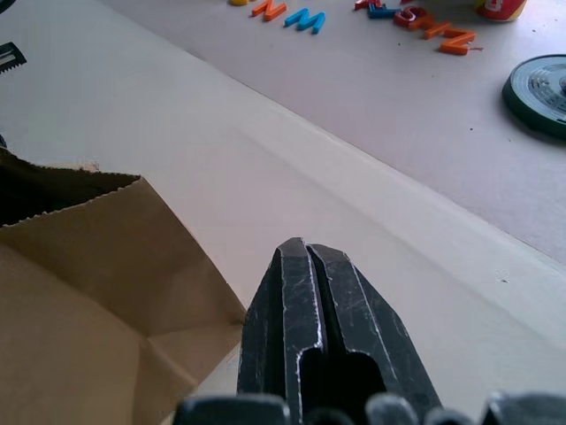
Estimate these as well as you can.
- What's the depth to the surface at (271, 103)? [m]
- About 0.331 meters
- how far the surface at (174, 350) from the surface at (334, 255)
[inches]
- About 4.9 inches
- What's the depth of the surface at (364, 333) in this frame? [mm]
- About 61 millimeters
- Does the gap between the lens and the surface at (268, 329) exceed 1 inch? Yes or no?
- Yes
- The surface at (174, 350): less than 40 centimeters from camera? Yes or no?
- Yes
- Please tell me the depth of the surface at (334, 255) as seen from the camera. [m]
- About 0.080 meters
